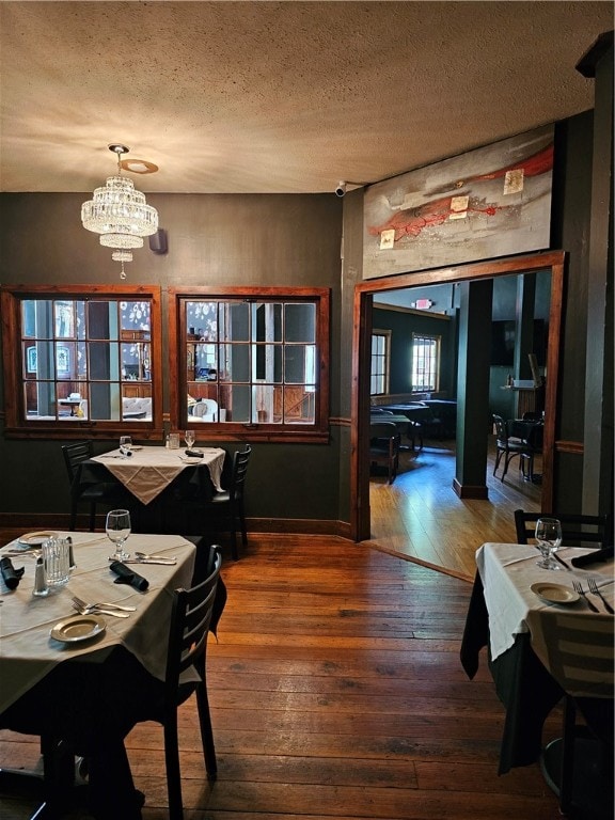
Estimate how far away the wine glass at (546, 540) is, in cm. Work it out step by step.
Endpoints: (548, 517), (548, 569)
Physical span ≈ 19.2 cm
Span in the image = 569 − 517 = 52 px
Focal length ≈ 500 px
Depth = focal length × physical span / span in the image = 500 × 19.2 / 52 = 184.6 cm
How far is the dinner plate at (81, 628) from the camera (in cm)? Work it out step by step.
Endpoints: (50, 635), (105, 624)
Physical span ≈ 15.1 cm
Span in the image = √((105 − 50)² + (635 − 624)²) = 56 px
Depth = focal length × physical span / span in the image = 500 × 15.1 / 56 = 134.8 cm
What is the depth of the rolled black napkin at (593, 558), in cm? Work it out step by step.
Endpoints: (571, 564), (614, 552)
Physical span ≈ 16.7 cm
Span in the image = √((614 − 571)² + (564 − 552)²) = 45 px
Depth = focal length × physical span / span in the image = 500 × 16.7 / 45 = 185.6 cm
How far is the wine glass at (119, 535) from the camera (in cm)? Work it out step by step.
Endpoints: (118, 509), (118, 560)
Physical span ≈ 18.5 cm
Span in the image = 560 − 509 = 51 px
Depth = focal length × physical span / span in the image = 500 × 18.5 / 51 = 181.4 cm
